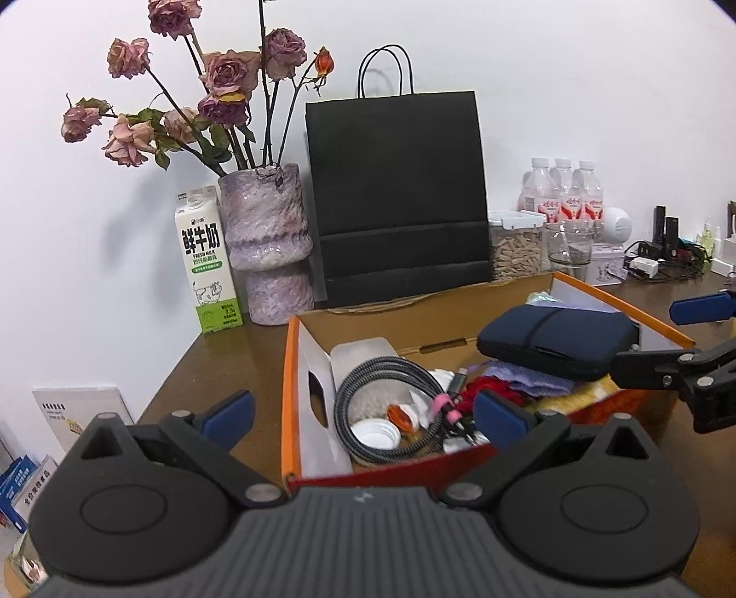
What's the distance from my viewpoint to the spot at x=584, y=227? Measure in centimetres.
Answer:
55.9 centimetres.
How far does the spot at x=483, y=304 lie from the point of view of this shot? Measure in centimetres.
Answer:
39.2 centimetres.
Which has the larger distance to the camera, the spot at x=560, y=267 or the spot at x=267, y=430?
Answer:
The spot at x=560, y=267.
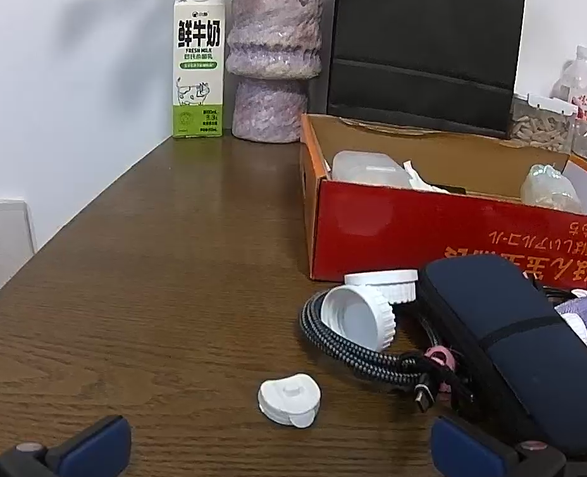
What's the distance from my viewpoint to the spot at x=33, y=5? Measure in centimetres.
Answer:
69.0 centimetres.
How far does the spot at x=78, y=229 lie from the point of view of this shot? Measure in centimetres.
Answer:
37.5 centimetres.
Which has the larger distance to the camera, the spot at x=176, y=171 or the spot at x=129, y=376?
Answer:
The spot at x=176, y=171.
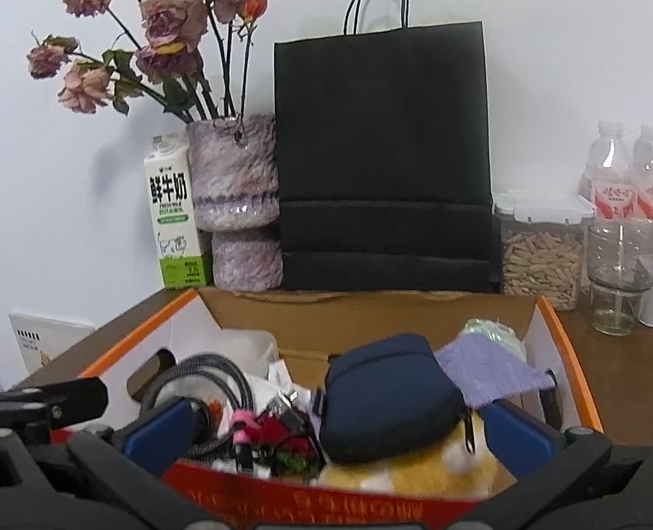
What's the distance from my viewpoint to the spot at x=543, y=197? Measure in centimetres.
Answer:
50.0 centimetres.
How far does the spot at x=130, y=282 lie from the point of view of this shot? Measure in centimetres.
Answer:
85.2 centimetres.
Which has the larger distance to the camera, the spot at x=206, y=162 or the spot at x=442, y=89?
Answer:
The spot at x=206, y=162.
